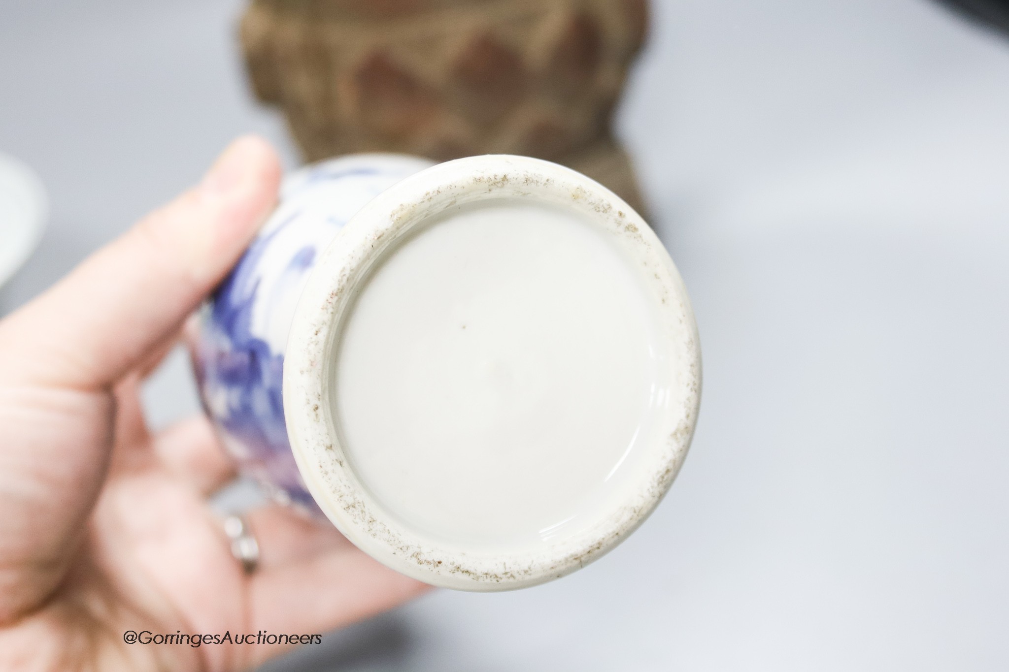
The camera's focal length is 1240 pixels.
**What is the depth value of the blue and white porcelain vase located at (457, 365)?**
~21.5 centimetres

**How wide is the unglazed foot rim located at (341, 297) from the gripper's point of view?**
~7.3 centimetres

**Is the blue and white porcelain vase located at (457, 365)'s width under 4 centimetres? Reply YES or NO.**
NO

